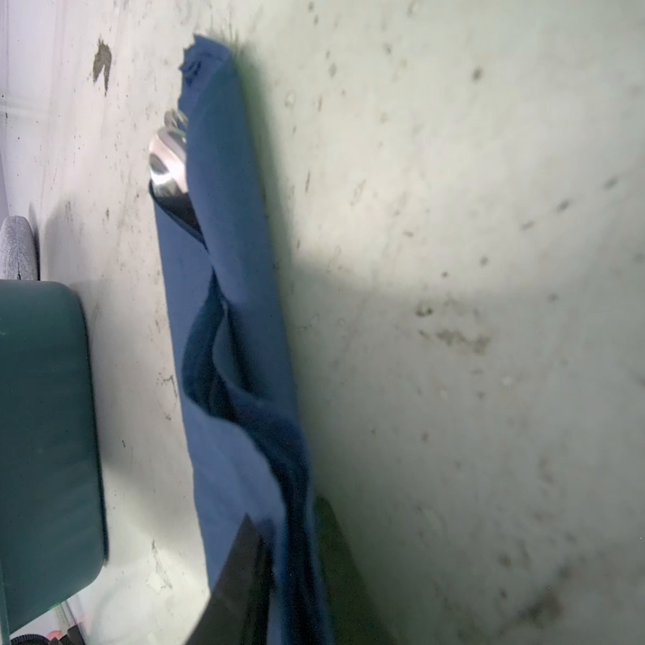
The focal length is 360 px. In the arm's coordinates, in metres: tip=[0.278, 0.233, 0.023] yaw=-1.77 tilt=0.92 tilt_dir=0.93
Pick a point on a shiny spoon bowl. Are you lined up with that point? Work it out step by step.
Shiny spoon bowl: at (166, 156)
Where the gripper would land if it went straight down: (308, 503)
Offset right in the image: about -0.047 m
Offset up in the image: about 0.093 m
Image right, in the arm's axes = (cos(yaw), sin(yaw)) = (cos(-1.77), sin(-1.77)) = (-0.198, -0.980)
Image up, in the arm's axes = (-sin(yaw), cos(yaw)) = (0.980, -0.198)
Move = offset right * image right + offset up * image up = -0.047 * (-0.198, -0.980) + 0.093 * (0.980, -0.198) = (0.100, 0.028) m
Target = tip + move = (0.278, 0.233) + (0.100, 0.028) = (0.378, 0.261) m
Distance to move = sqrt(0.100^2 + 0.028^2) = 0.104 m
Lined up (within 0.02 m)? 0.104 >= 0.02, so no
